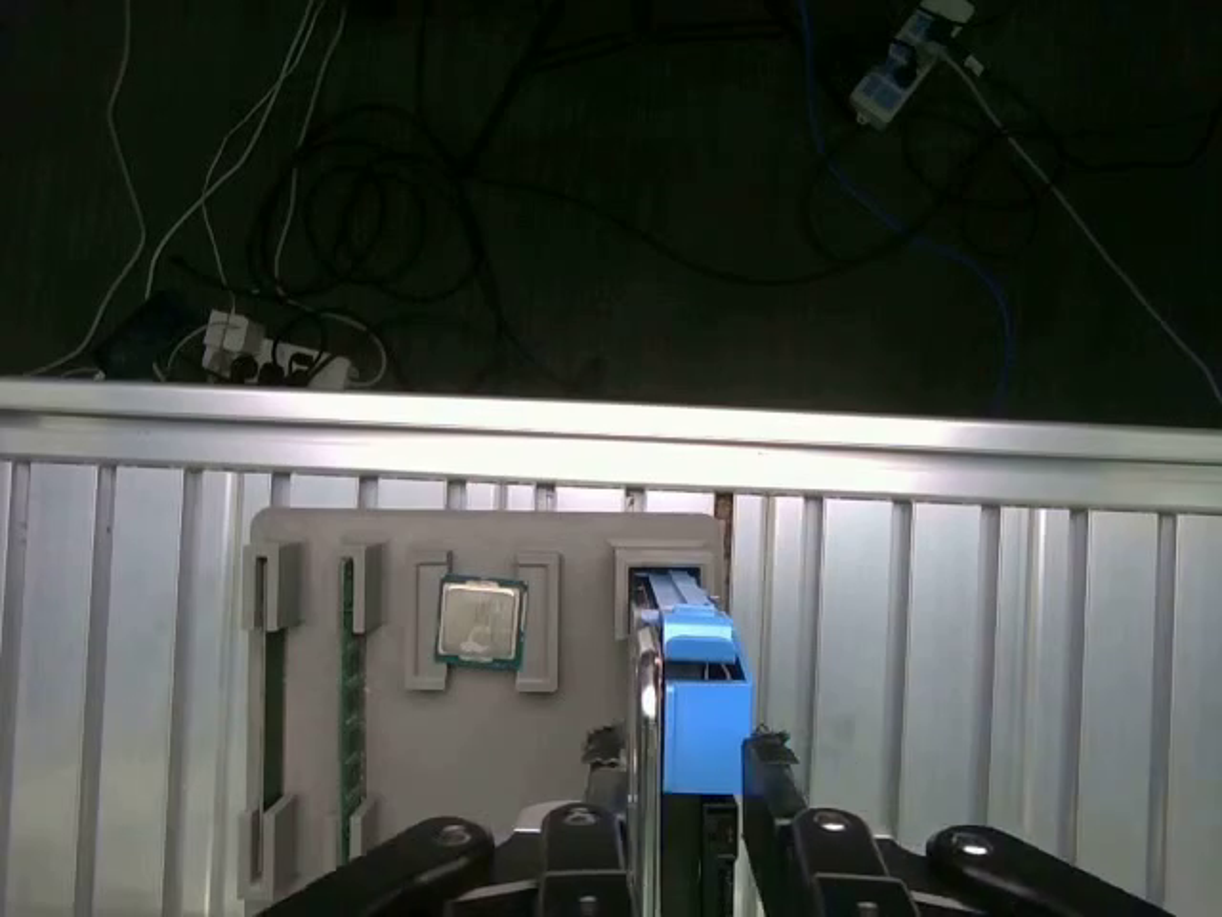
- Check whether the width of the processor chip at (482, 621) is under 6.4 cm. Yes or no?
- yes
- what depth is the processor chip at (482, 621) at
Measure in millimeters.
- 315 mm
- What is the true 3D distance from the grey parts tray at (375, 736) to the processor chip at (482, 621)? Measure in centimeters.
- 7.2 cm
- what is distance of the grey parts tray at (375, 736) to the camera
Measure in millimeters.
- 326 mm
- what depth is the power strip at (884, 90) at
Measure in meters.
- 1.142 m
